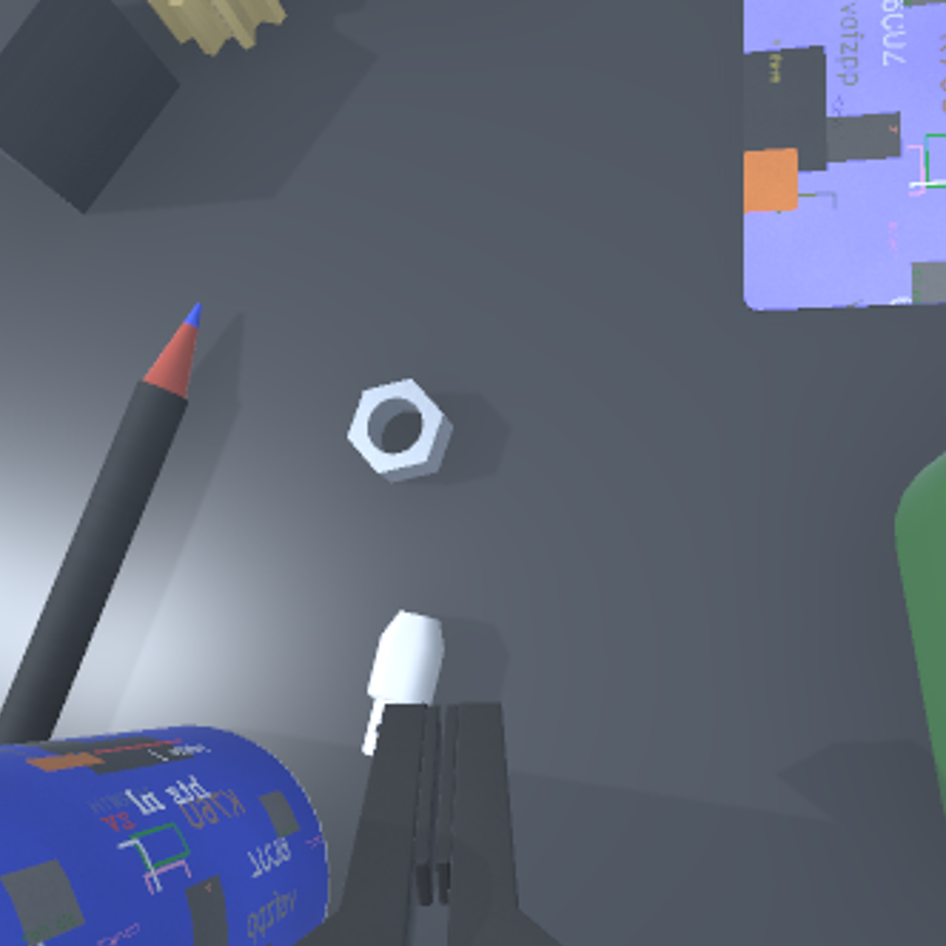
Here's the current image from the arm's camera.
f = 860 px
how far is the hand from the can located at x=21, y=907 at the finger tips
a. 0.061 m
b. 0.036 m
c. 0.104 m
a
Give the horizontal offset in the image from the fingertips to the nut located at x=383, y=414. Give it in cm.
1.7 cm left.
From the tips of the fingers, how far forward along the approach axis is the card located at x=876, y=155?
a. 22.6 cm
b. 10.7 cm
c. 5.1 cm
b
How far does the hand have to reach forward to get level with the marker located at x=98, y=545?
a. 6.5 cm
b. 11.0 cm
a
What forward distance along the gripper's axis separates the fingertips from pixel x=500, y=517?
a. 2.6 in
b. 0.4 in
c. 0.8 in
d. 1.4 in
a
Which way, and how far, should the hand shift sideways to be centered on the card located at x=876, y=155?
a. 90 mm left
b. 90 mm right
b
